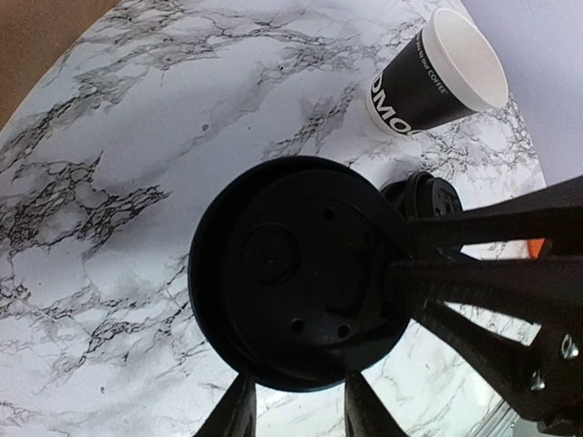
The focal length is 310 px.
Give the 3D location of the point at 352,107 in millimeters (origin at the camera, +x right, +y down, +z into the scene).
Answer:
(50, -106, 263)

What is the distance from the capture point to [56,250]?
6.32 inches

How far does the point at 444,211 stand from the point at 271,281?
0.667 feet

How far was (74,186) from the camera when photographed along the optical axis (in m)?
0.170

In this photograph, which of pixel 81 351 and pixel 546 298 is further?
pixel 81 351

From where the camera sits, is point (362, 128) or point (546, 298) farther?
point (362, 128)

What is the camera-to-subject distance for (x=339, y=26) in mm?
274

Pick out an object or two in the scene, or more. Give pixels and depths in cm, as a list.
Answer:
- lid (291, 273): 9.8 cm

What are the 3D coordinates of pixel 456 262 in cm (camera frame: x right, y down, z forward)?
(4.8, 1.1, 8.3)

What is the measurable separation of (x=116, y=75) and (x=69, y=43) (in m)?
0.057

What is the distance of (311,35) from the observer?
0.259 metres

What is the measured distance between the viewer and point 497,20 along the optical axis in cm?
41.7

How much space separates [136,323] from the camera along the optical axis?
6.94 inches

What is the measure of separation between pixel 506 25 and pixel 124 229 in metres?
0.680

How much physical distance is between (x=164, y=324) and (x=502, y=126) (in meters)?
0.488

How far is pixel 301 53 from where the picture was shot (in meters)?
0.251

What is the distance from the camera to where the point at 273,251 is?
0.096 m

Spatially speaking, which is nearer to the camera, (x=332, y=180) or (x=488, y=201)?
(x=332, y=180)
